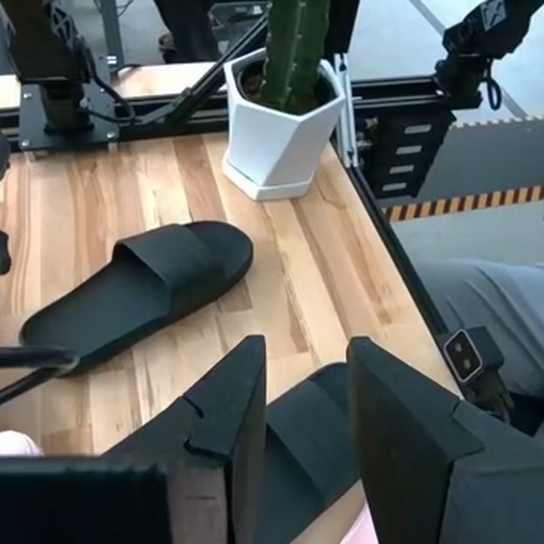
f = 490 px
Q: Would the black slide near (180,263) be left of centre in a horizontally flipped copy of this image?
A: No
Q: Would a gripper entering from the right border of the photo reach the black slide sooner than one entering from the left border?
A: No
